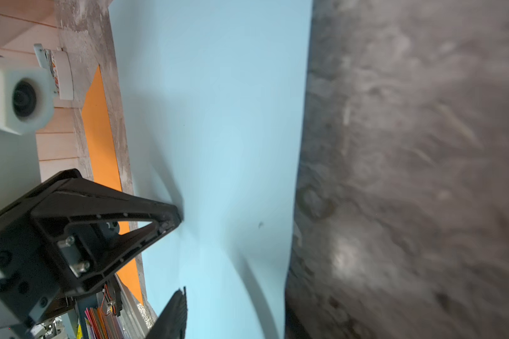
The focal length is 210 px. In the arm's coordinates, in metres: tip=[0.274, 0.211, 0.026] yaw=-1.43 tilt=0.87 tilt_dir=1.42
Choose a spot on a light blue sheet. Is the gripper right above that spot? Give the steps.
Light blue sheet: pixel (212, 56)
Spot straight below the gripper: (254, 285)
Offset right in the picture ≈ -0.022 m
Offset up in the picture ≈ 0.100 m
Picture right, in the arm's axes = (cos(yaw), sin(yaw)) = (cos(-1.43), sin(-1.43)) = (0.140, -0.990)
Picture up, in the arm's axes = (-sin(yaw), cos(yaw)) = (0.990, 0.140)
Move = offset right · picture right + offset up · picture up = -0.022 · (0.140, -0.990) + 0.100 · (0.990, 0.140) = (0.096, 0.036) m
New position = tip + move = (0.274, 0.211) + (0.096, 0.036) = (0.370, 0.247) m
Length of the move = √(0.096² + 0.036²) = 0.103 m
Lined up (within 0.02 m)? 0.103 ≥ 0.02, so no
